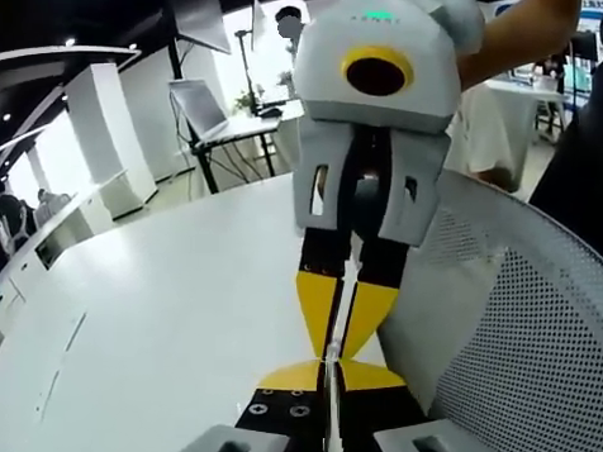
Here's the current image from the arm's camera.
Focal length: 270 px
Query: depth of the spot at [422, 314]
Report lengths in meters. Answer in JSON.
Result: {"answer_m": 0.234}
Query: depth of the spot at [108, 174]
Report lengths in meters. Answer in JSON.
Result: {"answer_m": 3.534}
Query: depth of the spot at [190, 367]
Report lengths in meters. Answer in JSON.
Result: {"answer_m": 0.284}
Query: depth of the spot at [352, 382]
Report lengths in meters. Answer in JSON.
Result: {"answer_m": 0.086}
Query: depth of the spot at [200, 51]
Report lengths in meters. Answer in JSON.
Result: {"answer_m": 3.595}
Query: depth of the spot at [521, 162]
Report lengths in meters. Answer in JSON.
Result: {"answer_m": 0.734}
